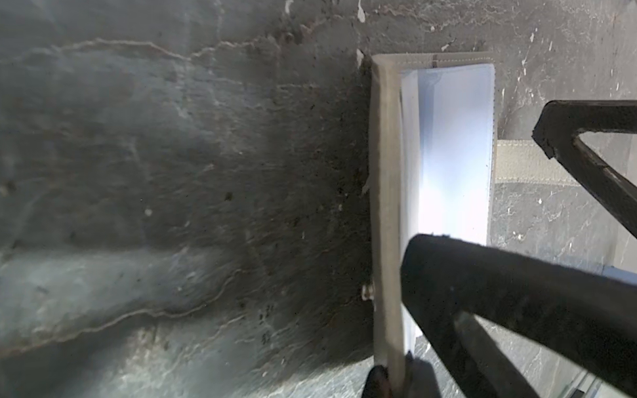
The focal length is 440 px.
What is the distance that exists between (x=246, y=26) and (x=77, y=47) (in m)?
0.035

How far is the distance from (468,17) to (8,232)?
16.7cm

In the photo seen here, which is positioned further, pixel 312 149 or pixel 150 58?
pixel 312 149

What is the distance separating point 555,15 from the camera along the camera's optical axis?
257mm

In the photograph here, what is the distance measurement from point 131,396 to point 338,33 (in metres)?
0.096

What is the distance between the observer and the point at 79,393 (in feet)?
0.321

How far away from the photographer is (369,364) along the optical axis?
0.166 m

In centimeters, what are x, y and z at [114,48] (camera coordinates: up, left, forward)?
(2.7, 3.7, 8.8)

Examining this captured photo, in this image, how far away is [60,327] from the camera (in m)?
0.093

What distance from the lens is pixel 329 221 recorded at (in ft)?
0.450

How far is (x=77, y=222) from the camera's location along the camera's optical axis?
0.298 feet

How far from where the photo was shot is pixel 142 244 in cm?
10.0

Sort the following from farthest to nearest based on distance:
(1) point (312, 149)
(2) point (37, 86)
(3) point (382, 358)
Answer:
(1) point (312, 149) > (3) point (382, 358) > (2) point (37, 86)

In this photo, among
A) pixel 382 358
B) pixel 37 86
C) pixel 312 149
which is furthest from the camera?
pixel 312 149

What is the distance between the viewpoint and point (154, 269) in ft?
0.337

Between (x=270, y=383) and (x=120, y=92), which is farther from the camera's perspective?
(x=270, y=383)

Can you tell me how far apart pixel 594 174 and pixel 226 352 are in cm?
13.4

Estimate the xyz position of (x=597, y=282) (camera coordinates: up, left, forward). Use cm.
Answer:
(-1.2, -4.1, 6.0)

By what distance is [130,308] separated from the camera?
0.101 meters

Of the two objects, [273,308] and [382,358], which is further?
[273,308]

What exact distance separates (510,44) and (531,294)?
185mm

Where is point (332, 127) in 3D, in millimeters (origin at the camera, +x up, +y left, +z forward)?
(20, -5, 131)

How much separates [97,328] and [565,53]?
12.28 inches
